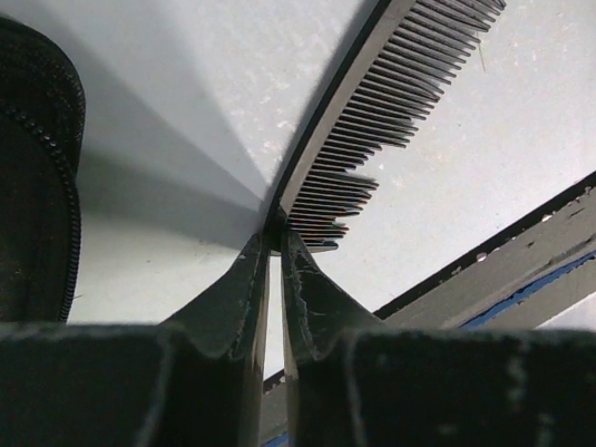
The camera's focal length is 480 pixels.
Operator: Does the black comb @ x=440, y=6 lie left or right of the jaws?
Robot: right
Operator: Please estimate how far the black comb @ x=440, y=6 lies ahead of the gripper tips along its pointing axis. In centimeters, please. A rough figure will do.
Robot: 2
